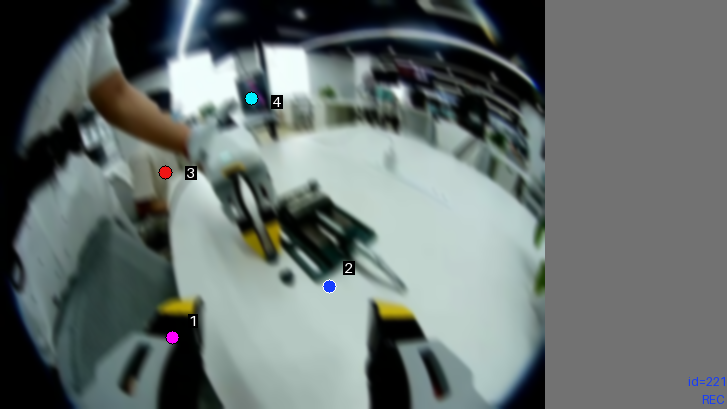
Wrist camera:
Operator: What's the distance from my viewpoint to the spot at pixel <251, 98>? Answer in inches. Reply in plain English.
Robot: Maybe 32.1 inches.
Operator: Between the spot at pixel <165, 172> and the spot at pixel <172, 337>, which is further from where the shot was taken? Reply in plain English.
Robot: The spot at pixel <165, 172> is deeper.
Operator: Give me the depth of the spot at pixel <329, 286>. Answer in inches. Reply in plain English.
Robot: I'd estimate 8.7 inches.
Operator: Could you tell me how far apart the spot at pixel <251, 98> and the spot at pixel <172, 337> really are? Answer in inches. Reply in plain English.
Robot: Close to 40.5 inches.
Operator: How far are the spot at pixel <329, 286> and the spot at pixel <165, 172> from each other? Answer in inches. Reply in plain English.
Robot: Around 36.0 inches.
